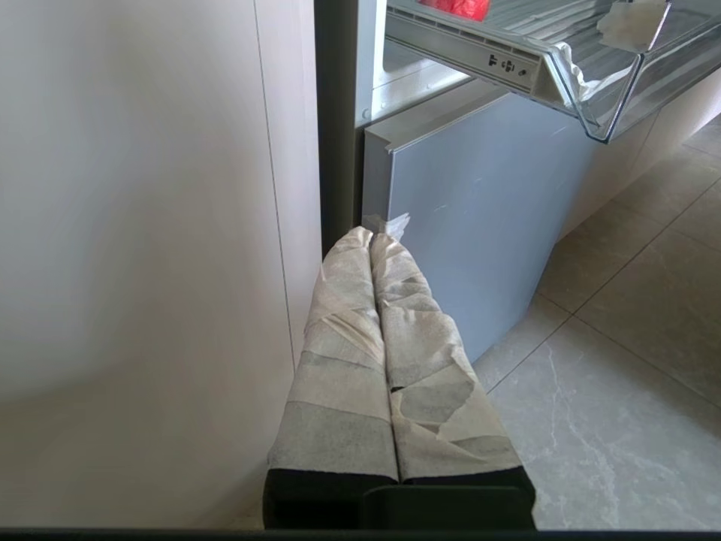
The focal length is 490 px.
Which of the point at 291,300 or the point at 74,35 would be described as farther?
the point at 291,300

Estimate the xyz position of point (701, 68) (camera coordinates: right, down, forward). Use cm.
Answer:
(39.8, -23.7, 61.0)

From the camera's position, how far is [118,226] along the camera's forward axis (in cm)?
43.6

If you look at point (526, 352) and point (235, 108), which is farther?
point (526, 352)

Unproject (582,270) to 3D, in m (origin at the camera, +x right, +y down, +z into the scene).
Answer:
(0.658, -0.001, 1.523)

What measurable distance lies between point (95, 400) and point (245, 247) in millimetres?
241

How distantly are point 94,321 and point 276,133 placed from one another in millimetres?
266

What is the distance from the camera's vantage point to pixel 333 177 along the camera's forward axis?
2.057 ft

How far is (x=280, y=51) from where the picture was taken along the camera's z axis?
0.458 meters

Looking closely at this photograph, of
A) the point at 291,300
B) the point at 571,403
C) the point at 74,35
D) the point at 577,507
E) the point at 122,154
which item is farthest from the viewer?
the point at 571,403

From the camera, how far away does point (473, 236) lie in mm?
798

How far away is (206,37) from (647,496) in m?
1.196

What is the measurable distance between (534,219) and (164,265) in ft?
2.333

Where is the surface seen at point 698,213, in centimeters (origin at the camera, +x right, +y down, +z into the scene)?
(112.8, -19.3, 173.7)

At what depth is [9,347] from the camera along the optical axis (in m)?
0.422

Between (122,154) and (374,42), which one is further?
(374,42)

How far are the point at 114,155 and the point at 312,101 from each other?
21.5cm

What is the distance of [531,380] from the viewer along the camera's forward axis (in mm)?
1251

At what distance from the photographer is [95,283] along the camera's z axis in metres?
0.450

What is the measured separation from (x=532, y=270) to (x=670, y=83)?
25.01 inches

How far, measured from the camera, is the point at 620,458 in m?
1.124

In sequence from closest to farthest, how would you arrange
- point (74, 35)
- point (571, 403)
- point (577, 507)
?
point (74, 35)
point (577, 507)
point (571, 403)

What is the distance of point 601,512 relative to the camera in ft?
3.428
